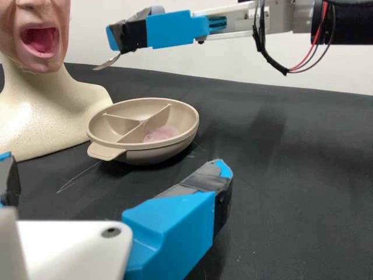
Query: Pixel (47, 79) — depth?
A. 16.3 in
B. 4.5 in
C. 8.6 in
D. 31.0 in
Result: A
Query: what depth is pixel (235, 202) at
A. 36.6 in
B. 21.2 in
C. 12.3 in
D. 63.0 in
Result: C
Query: What's the range from the camera to the divided beige bowl at (174, 111)?
A. 17.8 in
B. 9.1 in
C. 34.8 in
D. 68.0 in
Result: A
Query: depth from camera for pixel (261, 66)
A. 40.7 in
B. 24.0 in
C. 69.2 in
D. 117.4 in
Result: B
Query: camera to pixel (352, 76) longer than camera to pixel (348, 16)?
A. Yes
B. No
Result: A
Query: Find the real distance, not the image one, between the divided beige bowl at (174, 111) and pixel (370, 248).
A. 6.9 in
B. 12.8 in
Result: B
Query: Range to pixel (370, 248)?
A. 10.2 in
B. 5.2 in
Result: A
